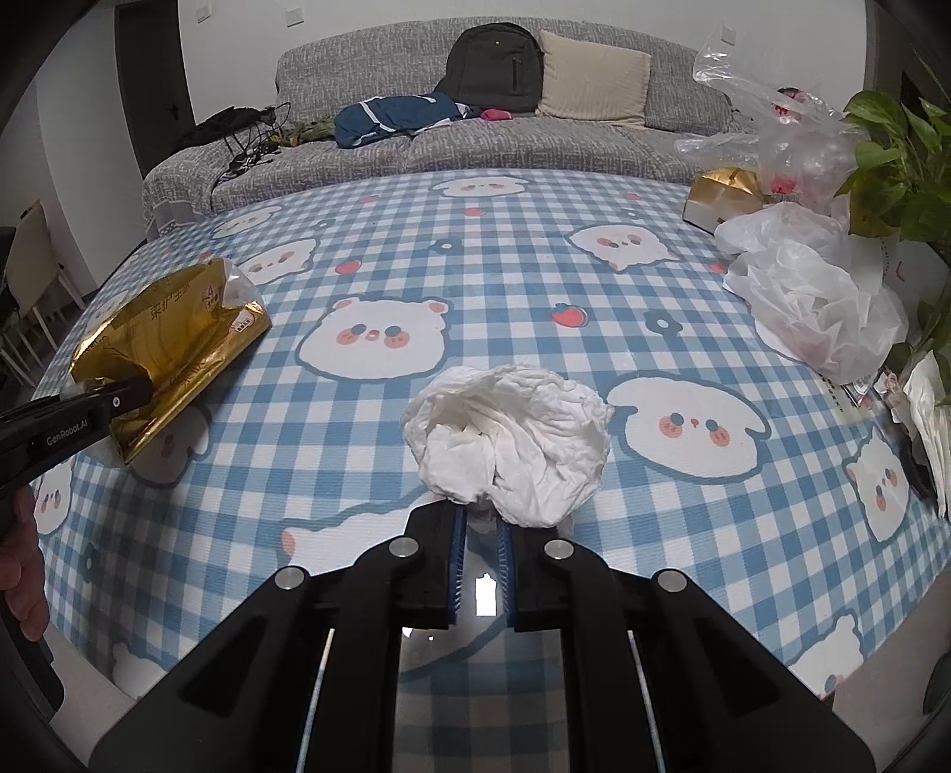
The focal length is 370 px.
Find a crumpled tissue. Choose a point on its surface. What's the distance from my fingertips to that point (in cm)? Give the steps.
Where the fingertips would meet: at (487, 488), depth: about 12.9 cm
Crumpled tissue: at (512, 440), depth: about 9.8 cm
Forward = object depth - fingertip depth = 9.8 - 12.9 = -3.1 cm
Right of the fingertips: about 0.6 cm
Down from the fingertips: about -2.2 cm
Distance = sqrt(forward^2 + right^2 + down^2) = sqrt((-3.1)^2 + 0.6^2 + (-2.2)^2) = 3.8 cm
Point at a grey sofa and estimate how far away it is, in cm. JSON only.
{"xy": [535, 137], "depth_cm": 76.1}
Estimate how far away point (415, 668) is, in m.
0.111
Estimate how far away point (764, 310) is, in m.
0.234
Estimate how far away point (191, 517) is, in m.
0.145
